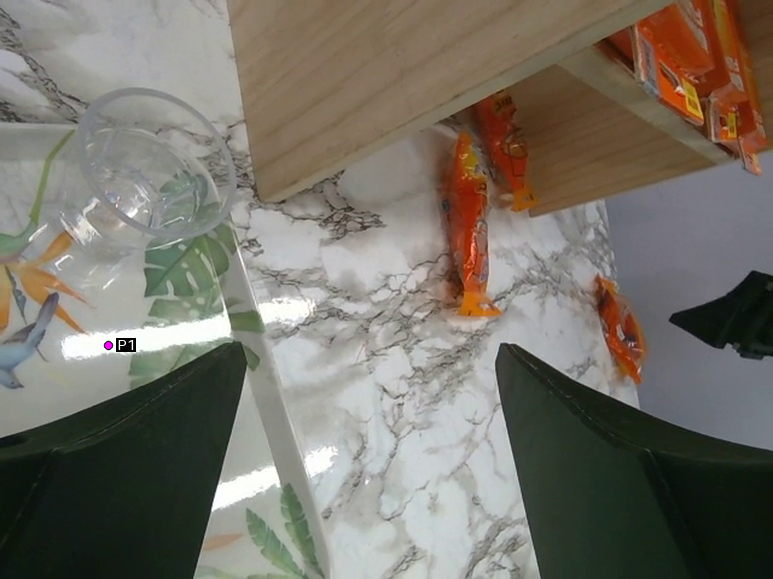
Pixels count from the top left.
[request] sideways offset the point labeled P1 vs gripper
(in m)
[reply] 0.132m left.
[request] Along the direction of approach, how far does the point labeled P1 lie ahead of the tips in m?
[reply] Roughly 0.048m.
